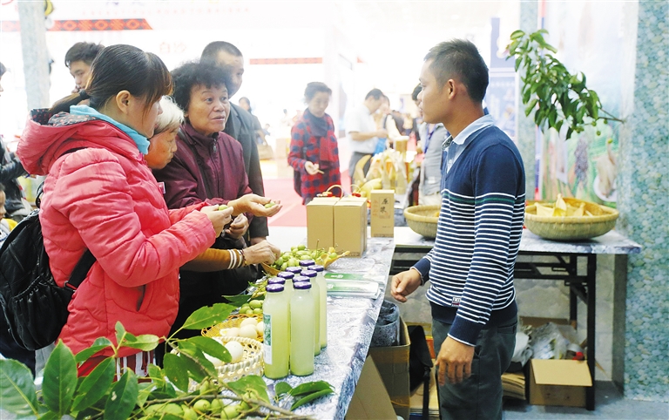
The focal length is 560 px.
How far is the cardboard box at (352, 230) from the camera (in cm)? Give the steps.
Edges: (350, 196), (350, 256)
Physical size ≈ 29.6 cm
Size in pixels = 256 - 196 = 60 px
Depth = focal length × physical size / size in pixels = 560 × 29.6 / 60 = 276.3 cm
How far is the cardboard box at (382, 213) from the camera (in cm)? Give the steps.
Edges: (382, 189), (382, 237)
Physical size ≈ 27.9 cm
Size in pixels = 237 - 189 = 48 px
Depth = focal length × physical size / size in pixels = 560 × 27.9 / 48 = 325.5 cm
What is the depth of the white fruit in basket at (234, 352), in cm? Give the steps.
Edges: (230, 340), (239, 361)
Physical size ≈ 5.3 cm
Size in pixels = √((239 - 230)² + (361 - 340)²) = 23 px
Depth = focal length × physical size / size in pixels = 560 × 5.3 / 23 = 129.0 cm
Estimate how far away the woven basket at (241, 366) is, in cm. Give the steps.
Edges: (215, 367), (263, 367)
Physical size ≈ 11.6 cm
Size in pixels = 263 - 215 = 48 px
Depth = focal length × physical size / size in pixels = 560 × 11.6 / 48 = 135.3 cm
